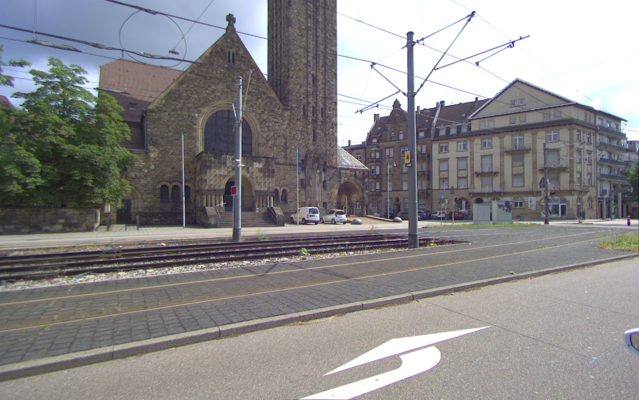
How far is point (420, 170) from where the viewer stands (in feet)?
222

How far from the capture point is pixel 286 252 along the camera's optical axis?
1072cm

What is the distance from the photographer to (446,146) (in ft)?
216

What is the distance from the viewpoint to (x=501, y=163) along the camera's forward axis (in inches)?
2367

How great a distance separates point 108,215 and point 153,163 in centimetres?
683

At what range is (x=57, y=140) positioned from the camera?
22.9 m

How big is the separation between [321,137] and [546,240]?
31.7m

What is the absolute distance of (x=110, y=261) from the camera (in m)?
9.47

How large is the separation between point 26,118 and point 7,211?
638 centimetres

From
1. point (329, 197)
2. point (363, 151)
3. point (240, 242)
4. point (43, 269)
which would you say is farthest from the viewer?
point (363, 151)

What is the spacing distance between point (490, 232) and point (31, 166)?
28.8m

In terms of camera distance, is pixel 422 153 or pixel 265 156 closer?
pixel 265 156

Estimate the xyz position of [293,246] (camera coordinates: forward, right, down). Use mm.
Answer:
(12528, -1110, 1603)

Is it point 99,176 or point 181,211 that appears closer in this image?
point 99,176

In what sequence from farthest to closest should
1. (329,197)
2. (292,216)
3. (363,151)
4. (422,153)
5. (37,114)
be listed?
(363,151), (422,153), (329,197), (292,216), (37,114)

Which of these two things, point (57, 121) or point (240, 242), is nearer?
point (240, 242)

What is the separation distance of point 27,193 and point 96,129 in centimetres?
601

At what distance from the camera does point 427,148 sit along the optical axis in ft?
222

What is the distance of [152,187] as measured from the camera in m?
31.9

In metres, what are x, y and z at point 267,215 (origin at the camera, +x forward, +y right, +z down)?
(32.72, -5.41, 1.24)

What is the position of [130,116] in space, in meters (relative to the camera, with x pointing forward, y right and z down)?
(36.10, -21.06, -9.09)

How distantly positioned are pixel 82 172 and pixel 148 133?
9.79 metres

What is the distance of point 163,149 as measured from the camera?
3243 cm
